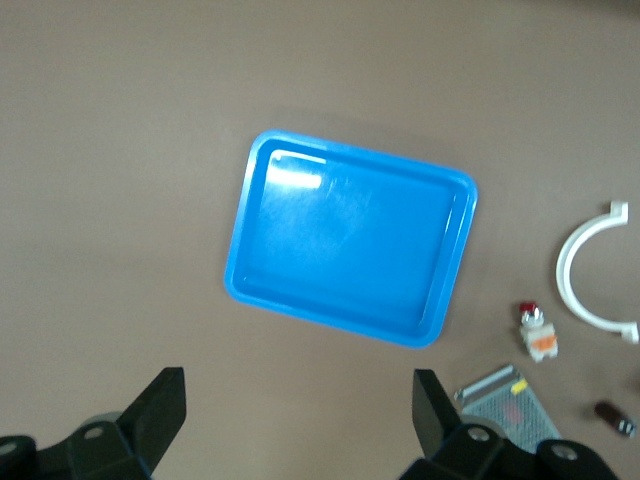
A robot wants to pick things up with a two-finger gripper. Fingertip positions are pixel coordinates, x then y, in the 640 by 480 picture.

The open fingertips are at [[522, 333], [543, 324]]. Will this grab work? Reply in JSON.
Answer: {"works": false, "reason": "too_narrow"}

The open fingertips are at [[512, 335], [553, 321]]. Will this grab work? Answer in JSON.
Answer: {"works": true}

